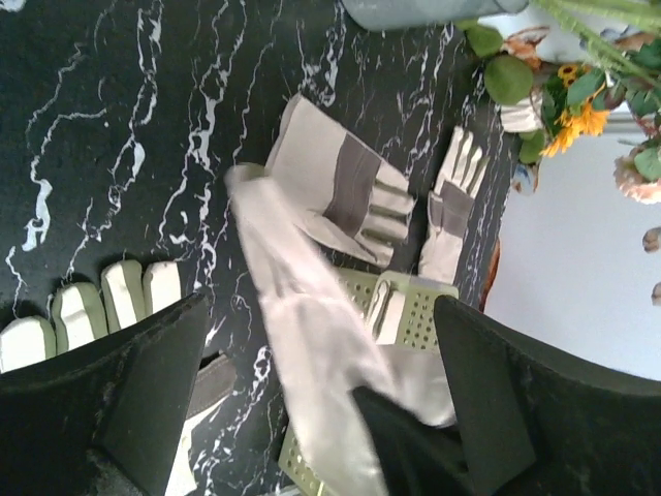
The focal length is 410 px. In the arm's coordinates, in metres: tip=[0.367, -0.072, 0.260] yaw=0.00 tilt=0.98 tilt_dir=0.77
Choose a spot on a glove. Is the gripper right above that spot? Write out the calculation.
Glove: pixel (347, 195)
Spot straight below the gripper: (96, 221)
Gap right in the image ≈ 0.276 m
Gap up in the image ≈ -0.002 m
Image right, in the arm's axes = (cos(yaw), sin(yaw)) = (cos(0.00), sin(0.00)) = (1.000, 0.000)
Image up, in the arm's axes = (-sin(yaw), cos(yaw)) = (0.000, 1.000)
Move = gap right × image right + gap up × image up = 0.276 × (1.000, 0.000) + (-0.002) × (0.000, 1.000) = (0.276, -0.002) m
Target = tip + move = (0.367, -0.072) + (0.276, -0.002) = (0.643, -0.074) m
Length of the move = √(0.276² + (-0.002)²) = 0.276 m
Lined up (within 0.02 m)? 0.276 ≥ 0.02, so no
